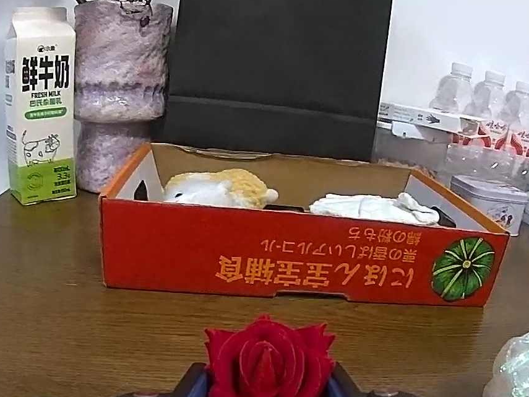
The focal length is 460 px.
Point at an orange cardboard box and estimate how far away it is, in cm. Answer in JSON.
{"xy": [157, 245], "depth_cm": 32.6}
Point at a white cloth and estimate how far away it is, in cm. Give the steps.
Pixel: (404, 209)
Opposite edges: (319, 199), (437, 212)
Size in the image = √((437 - 319)² + (212 - 199)²) = 119 px
Physical size ≈ 10.8 cm
Distance from the camera = focal length · physical size / size in the image = 460 · 10.8 / 119 = 41.7 cm
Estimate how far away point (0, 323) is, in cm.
27.8
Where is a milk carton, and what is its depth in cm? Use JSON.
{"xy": [40, 35], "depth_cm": 42.6}
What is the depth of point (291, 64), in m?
0.51
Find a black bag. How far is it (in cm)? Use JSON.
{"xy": [277, 55], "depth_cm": 50.5}
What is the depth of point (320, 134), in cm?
54.1
